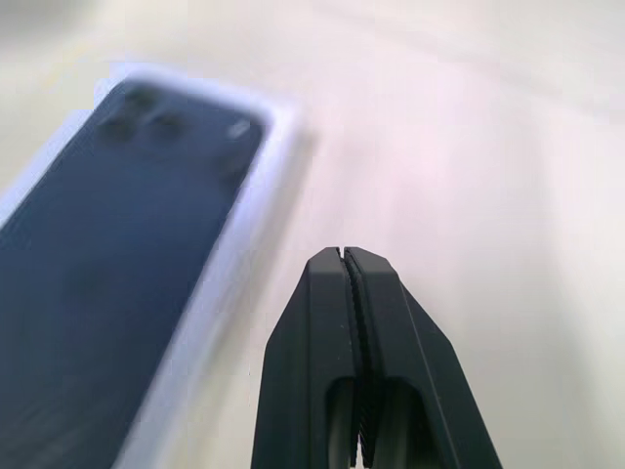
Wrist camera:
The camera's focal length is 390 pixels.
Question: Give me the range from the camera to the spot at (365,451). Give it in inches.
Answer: 2.5 in

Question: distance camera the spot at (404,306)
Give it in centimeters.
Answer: 6.9 cm

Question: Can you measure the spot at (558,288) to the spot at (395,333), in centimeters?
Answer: 15.5 cm

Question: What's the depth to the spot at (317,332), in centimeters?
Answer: 6.3 cm

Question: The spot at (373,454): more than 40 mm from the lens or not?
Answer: yep

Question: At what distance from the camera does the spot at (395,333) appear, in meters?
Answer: 0.064 m

